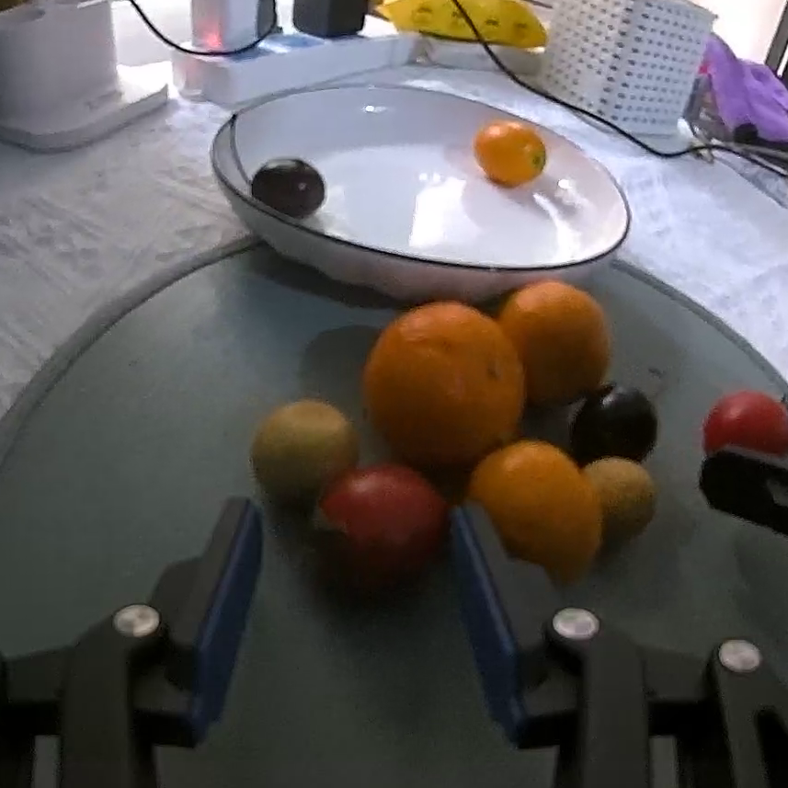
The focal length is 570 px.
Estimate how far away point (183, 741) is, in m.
0.066
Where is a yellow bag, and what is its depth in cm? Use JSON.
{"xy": [412, 0], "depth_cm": 36.0}
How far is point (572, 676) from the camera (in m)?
0.070
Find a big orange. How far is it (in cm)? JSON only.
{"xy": [443, 374], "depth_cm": 13.3}
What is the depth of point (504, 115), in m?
0.273
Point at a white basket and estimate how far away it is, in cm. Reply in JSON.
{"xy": [627, 51], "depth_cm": 30.2}
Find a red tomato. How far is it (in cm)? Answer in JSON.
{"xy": [745, 419], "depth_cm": 12.6}
